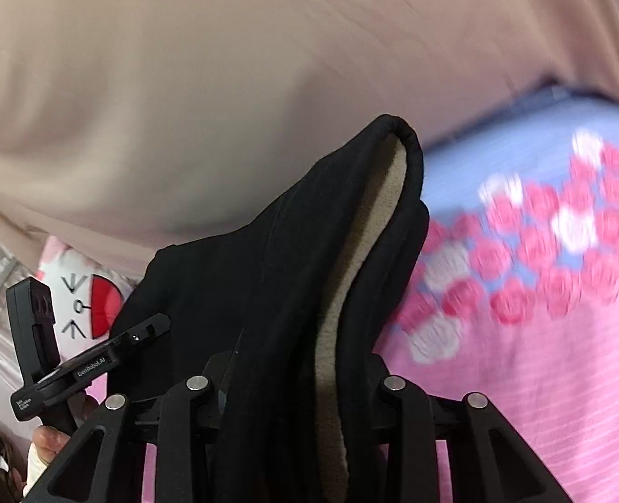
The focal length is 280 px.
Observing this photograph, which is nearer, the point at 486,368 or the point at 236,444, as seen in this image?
the point at 236,444

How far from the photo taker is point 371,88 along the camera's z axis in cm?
18.4

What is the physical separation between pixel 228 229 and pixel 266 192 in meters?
0.095

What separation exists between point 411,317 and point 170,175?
0.839 ft

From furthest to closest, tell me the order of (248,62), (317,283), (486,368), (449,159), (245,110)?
(449,159), (245,110), (248,62), (486,368), (317,283)

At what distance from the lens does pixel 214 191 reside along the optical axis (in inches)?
11.20

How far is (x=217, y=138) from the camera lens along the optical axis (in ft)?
0.722

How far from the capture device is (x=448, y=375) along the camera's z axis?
0.454ft

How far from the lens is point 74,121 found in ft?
0.656

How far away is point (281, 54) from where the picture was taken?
0.520ft

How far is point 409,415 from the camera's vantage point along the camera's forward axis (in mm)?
65

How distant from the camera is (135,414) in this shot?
0.065m

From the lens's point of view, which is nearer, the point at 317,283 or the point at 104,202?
the point at 317,283

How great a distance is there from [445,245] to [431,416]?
0.516ft

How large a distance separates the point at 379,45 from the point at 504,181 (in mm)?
140

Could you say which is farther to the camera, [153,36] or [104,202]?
[104,202]

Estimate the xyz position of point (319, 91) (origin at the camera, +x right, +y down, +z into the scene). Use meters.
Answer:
(0.008, -0.117, 0.185)

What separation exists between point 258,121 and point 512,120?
0.237 metres

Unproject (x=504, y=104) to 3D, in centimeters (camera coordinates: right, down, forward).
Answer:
(18.8, -14.1, 19.8)

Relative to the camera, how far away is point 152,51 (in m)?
0.149

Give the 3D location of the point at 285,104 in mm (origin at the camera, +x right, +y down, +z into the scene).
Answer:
(-17, -111, 194)

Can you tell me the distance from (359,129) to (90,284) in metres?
0.784

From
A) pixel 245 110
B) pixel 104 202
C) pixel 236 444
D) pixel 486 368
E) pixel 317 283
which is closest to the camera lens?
pixel 236 444
